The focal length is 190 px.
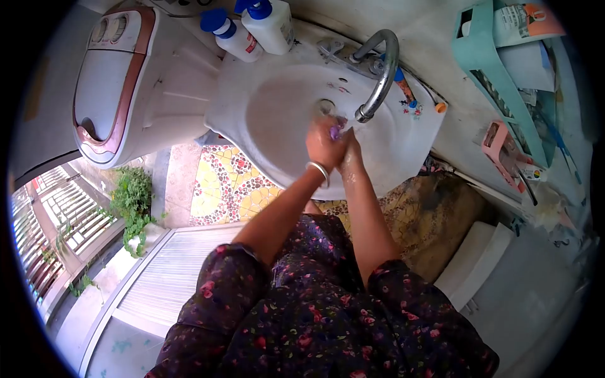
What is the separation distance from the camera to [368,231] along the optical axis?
1.203ft

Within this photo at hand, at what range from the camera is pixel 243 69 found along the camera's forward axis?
391 millimetres

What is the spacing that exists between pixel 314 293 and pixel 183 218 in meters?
1.439

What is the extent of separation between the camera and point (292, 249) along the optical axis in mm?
692

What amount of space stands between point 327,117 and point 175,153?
4.056ft

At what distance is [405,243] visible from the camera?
1.602 meters

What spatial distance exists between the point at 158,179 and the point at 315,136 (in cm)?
144.9

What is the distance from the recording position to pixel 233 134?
45.0 centimetres

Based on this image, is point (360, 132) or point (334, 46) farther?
point (360, 132)

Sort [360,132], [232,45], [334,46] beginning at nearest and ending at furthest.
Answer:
1. [232,45]
2. [334,46]
3. [360,132]

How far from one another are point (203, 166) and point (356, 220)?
116.8cm

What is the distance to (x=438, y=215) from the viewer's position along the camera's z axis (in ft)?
4.960

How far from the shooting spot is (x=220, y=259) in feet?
0.917

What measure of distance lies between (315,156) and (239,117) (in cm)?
22.1

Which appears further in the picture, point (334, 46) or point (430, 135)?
point (430, 135)

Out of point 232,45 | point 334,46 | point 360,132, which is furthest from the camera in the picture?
point 360,132

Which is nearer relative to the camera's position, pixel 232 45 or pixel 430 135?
pixel 232 45

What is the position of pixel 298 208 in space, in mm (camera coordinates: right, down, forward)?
(-21, 38, 359)

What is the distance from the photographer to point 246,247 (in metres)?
0.280

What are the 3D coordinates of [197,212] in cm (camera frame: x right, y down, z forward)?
(-85.9, 19.2, 129.6)

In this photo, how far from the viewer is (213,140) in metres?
0.664

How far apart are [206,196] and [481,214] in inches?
101.34

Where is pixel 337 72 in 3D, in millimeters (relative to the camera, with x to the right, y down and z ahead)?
(67, -278, 406)
